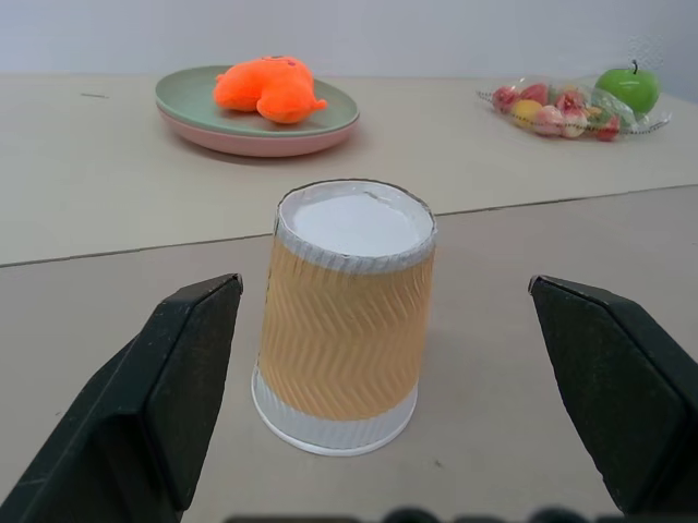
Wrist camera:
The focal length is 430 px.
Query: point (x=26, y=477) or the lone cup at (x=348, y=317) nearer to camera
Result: point (x=26, y=477)
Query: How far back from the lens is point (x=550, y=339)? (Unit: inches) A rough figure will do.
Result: 4 inches from the camera.
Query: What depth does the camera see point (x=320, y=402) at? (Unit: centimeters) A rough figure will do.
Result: It's roughly 16 centimeters from the lens.
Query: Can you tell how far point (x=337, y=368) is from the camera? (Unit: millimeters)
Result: Around 154 millimeters.
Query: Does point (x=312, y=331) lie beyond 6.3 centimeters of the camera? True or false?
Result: True
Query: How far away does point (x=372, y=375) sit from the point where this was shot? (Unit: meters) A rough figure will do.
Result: Approximately 0.16 meters.
